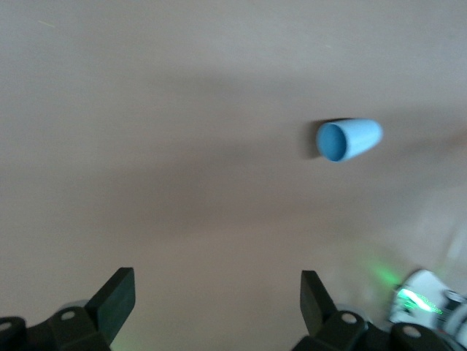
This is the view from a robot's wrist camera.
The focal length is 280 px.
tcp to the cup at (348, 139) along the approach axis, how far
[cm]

35.2cm

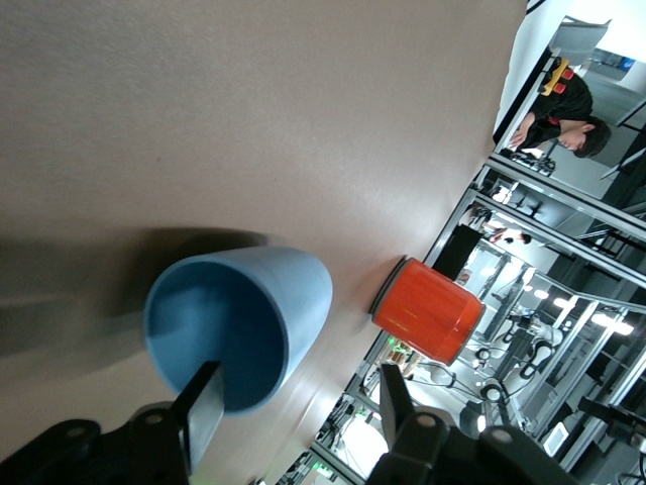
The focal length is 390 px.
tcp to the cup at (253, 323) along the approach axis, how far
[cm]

6.2cm

